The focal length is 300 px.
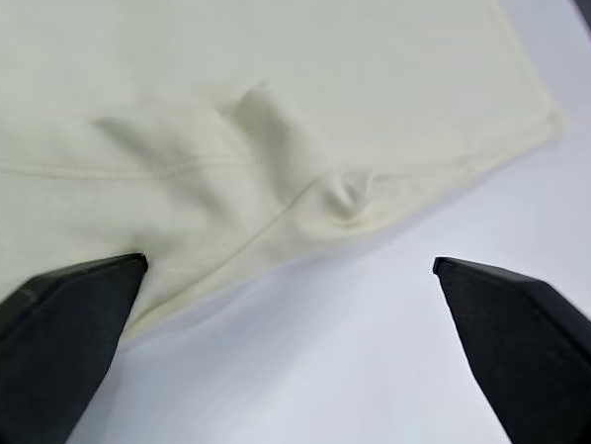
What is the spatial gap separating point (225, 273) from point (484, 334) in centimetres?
7.9

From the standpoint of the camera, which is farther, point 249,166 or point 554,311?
point 249,166

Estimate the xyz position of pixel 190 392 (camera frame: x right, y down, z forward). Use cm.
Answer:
(-3.6, 5.8, 9.8)

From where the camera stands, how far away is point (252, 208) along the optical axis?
0.104 meters

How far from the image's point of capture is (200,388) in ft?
0.327

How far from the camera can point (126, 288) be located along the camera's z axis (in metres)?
0.081

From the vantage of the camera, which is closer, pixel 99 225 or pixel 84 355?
pixel 84 355

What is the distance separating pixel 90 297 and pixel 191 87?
8.8 cm

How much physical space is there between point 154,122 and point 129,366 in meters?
0.081

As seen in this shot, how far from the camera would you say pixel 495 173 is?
0.644 feet

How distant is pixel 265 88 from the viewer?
0.415 ft

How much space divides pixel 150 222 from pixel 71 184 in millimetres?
26

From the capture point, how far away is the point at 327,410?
0.113 m

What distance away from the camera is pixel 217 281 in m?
0.104

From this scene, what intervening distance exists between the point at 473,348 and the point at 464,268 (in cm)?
2.2

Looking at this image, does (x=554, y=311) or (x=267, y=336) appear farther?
(x=267, y=336)

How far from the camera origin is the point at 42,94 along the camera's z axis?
0.333ft

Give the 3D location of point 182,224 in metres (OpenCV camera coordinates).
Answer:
(-0.038, 0.001, 0.100)

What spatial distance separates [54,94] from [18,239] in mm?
51

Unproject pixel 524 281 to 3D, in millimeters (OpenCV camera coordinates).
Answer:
(50, 13, 65)

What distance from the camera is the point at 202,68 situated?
129 millimetres
